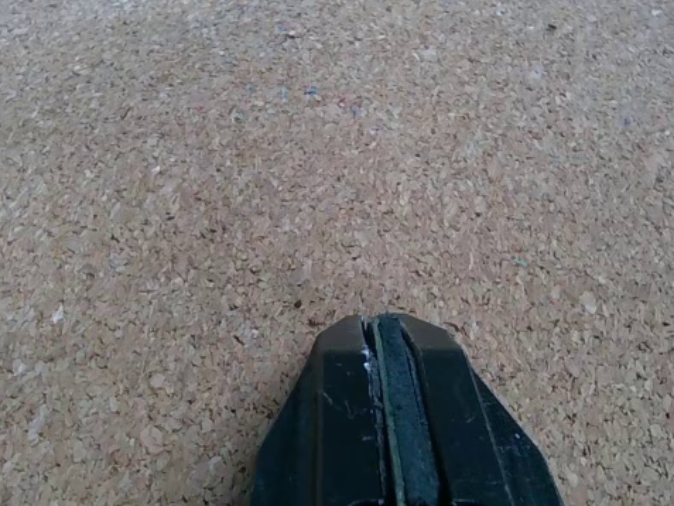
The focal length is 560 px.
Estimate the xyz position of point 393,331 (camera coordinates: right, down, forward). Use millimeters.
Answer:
(9, 12, 87)

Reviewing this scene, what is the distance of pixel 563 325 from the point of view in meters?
0.11

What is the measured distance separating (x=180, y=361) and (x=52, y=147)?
64mm

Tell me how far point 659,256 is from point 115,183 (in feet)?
0.39

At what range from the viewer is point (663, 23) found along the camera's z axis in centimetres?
16.2

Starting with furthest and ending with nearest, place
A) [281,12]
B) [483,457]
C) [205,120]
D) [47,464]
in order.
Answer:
[281,12]
[205,120]
[47,464]
[483,457]

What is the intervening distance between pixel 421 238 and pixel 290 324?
3.4 centimetres

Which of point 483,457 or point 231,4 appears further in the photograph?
point 231,4

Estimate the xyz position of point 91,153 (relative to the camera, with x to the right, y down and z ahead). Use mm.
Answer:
(-57, -23, 128)

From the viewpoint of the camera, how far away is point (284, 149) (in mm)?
131

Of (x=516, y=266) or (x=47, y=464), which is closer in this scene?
(x=47, y=464)

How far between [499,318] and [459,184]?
3.4 cm

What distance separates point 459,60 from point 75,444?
0.13 metres

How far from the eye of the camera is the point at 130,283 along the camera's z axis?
0.11m

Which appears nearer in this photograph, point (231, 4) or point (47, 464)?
point (47, 464)

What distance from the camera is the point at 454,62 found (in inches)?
5.90

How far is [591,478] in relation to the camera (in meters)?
0.09

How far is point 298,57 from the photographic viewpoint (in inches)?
5.84

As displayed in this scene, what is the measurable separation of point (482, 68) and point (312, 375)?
0.11 m

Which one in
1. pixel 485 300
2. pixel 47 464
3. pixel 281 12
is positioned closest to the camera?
pixel 47 464

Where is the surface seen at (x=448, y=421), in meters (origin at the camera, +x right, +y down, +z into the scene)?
(0.013, 0.020, 0.066)

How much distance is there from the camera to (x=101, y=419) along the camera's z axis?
9.6 cm

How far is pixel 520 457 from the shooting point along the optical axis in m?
0.07
